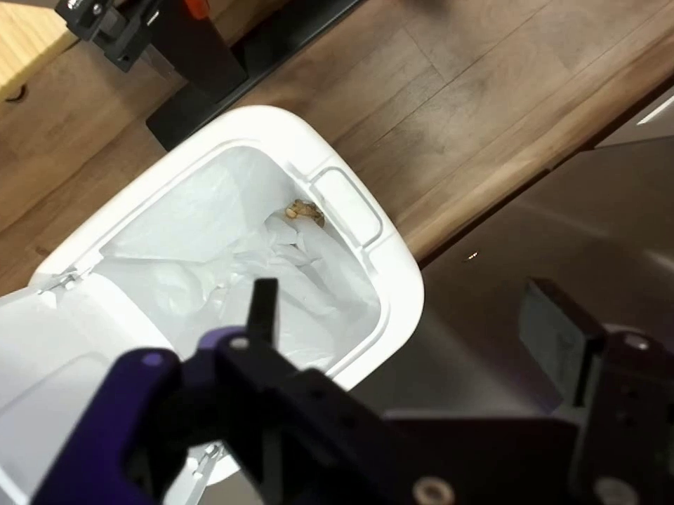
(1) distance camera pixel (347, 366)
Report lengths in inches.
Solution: It's 21.7 in away.
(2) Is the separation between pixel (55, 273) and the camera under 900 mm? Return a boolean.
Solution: True
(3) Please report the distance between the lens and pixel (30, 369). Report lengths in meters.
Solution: Close to 0.446 m.
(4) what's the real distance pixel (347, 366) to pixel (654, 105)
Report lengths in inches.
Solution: Estimated: 31.5 in.
